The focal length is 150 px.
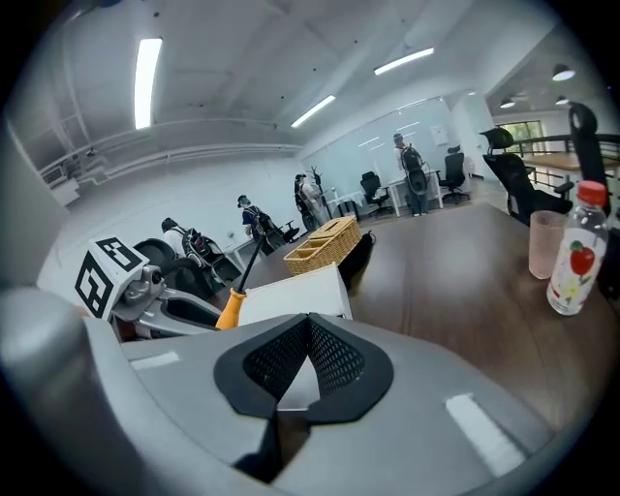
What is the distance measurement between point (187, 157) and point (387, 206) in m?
4.441

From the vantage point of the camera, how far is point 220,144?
2.301 m

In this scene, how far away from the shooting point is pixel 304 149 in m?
4.222

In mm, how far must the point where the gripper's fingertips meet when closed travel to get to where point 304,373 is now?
152

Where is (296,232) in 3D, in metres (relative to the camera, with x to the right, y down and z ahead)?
(-0.327, -0.234, 3.393)

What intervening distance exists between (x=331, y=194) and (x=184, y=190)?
145.35 inches

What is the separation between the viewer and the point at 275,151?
12.653ft

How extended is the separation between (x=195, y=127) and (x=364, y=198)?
419.5cm

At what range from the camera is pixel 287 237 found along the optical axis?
3.213 metres

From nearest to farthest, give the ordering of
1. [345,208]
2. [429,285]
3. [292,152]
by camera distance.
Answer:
1. [429,285]
2. [345,208]
3. [292,152]

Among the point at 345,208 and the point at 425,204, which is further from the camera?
the point at 345,208

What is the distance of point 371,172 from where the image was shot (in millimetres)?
3411

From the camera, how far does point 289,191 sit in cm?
412.7

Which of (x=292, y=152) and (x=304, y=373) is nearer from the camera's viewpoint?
(x=304, y=373)

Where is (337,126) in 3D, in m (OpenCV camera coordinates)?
(0.731, -3.200, 3.364)

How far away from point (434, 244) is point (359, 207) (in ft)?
11.884

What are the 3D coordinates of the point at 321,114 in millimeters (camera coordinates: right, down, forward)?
(293, -3689, 3413)

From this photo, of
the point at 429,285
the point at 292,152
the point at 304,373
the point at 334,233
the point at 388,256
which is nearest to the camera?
the point at 304,373

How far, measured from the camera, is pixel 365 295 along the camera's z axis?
0.968 ft

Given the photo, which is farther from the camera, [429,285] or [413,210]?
[413,210]

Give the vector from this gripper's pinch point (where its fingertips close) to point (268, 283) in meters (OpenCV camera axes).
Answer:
(-0.161, 0.108, 0.454)

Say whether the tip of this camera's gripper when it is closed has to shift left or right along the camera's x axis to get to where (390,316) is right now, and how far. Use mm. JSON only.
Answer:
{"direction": "right", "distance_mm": 146}

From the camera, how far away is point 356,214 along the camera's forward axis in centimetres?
367.9

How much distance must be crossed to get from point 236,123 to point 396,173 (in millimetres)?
4049

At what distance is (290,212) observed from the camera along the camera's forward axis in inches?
159.15

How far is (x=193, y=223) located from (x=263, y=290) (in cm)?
292.0

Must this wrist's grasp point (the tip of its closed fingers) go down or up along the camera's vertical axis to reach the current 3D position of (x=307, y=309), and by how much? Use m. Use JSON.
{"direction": "down", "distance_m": 0.054}
